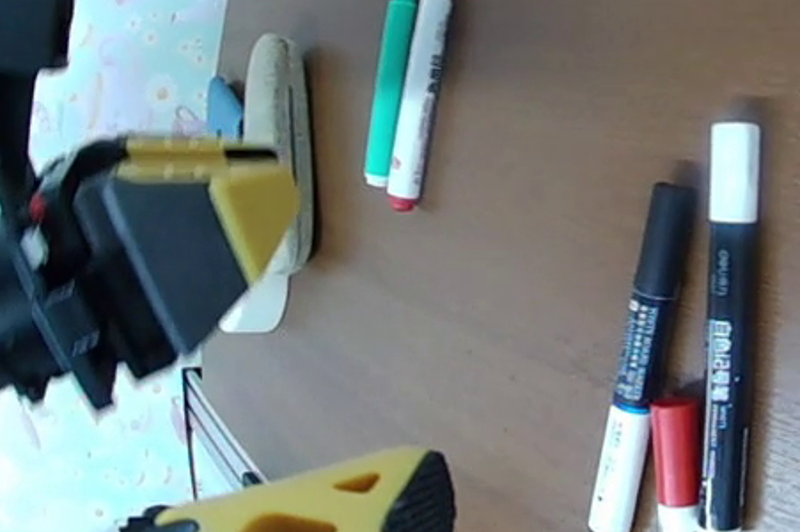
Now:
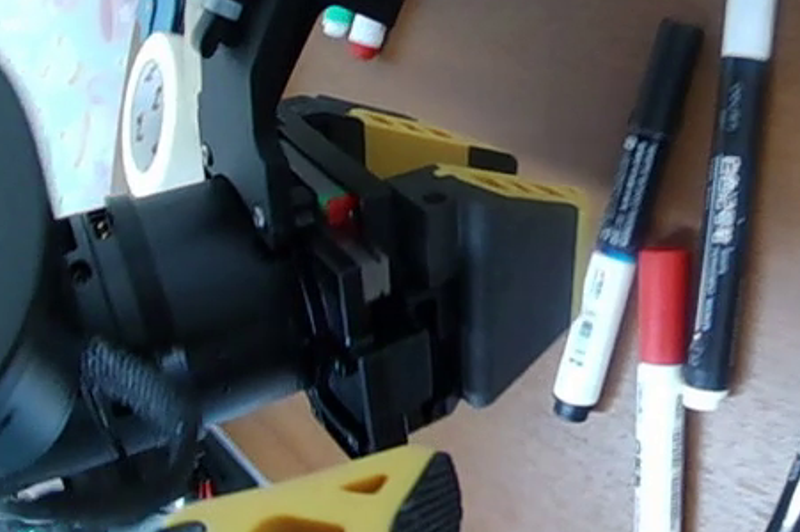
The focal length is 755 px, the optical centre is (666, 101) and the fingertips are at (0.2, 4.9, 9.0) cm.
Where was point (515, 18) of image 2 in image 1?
[531, 176]
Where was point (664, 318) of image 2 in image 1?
[677, 464]
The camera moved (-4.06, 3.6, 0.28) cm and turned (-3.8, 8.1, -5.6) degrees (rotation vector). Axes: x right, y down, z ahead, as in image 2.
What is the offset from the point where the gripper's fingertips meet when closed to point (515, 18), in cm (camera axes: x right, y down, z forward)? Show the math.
Match in image 1: (531, 176)
Lens distortion: small
Corrected for the turn = (531, 176) rotated by (3.8, -8.1, 5.6) degrees = (414, 108)
Parallax in x = 414 - 515 = -101 px
Pixels from centre = 414 - 666 = -252 px
Depth = (focal length * move right - pixels from centre * move ahead) / parallax = (755 * (-4.06) - (-252) * 0.28) / (-101) = (-3065.3 - (-70.56)) / (-101) = -2994.74 / (-101) = 29.7 cm
Right of the camera ~ -6.1 cm
Down from the camera ~ -3.3 cm
Offset = (right, down, depth) - fingertips = (-6.1, -3.3, 29.7) - (0.2, 4.9, 9.0) = (-6.3, -8.2, 20.7) cm
Between the fingers? no
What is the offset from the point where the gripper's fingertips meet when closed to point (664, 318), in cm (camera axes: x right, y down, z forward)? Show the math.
Match in image 1: (677, 464)
Lens distortion: small
Corrected for the turn = (677, 464) rotated by (3.8, -8.1, 5.6) degrees = (539, 402)
Parallax in x = 539 - 664 = -125 px
Pixels from centre = 539 - 666 = -127 px
Depth = (focal length * move right - pixels from centre * move ahead) / parallax = (755 * (-4.06) - (-127) * 0.28) / (-125) = (-3065.3 - (-35.56)) / (-125) = -3029.74 / (-125) = 24.2 cm
Right of the camera ~ -0.1 cm
Down from the camera ~ 7.2 cm
Offset = (right, down, depth) - fingertips = (-0.1, 7.2, 24.2) - (0.2, 4.9, 9.0) = (-0.3, 2.3, 15.2) cm
Between the fingers? no
